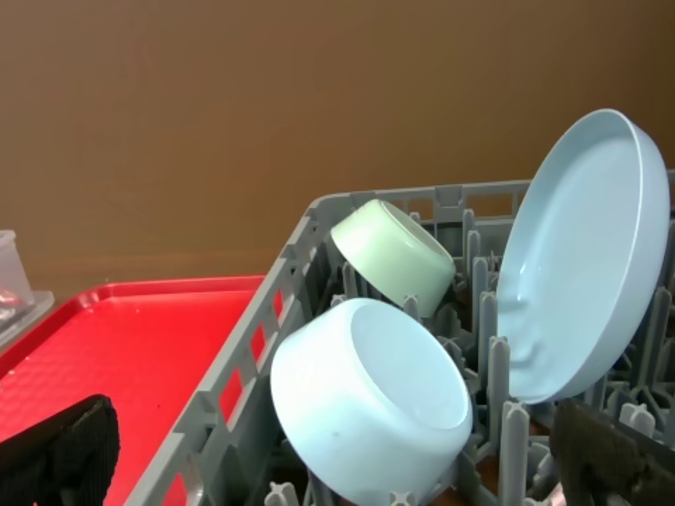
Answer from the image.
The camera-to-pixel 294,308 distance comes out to 39 centimetres.
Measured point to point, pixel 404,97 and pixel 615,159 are 32 centimetres apart.
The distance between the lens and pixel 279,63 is 56 centimetres.
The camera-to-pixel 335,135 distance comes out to 59 centimetres.
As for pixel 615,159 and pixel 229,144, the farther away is pixel 229,144.
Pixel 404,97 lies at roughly 55 centimetres from the camera.
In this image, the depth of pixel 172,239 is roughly 69 centimetres.
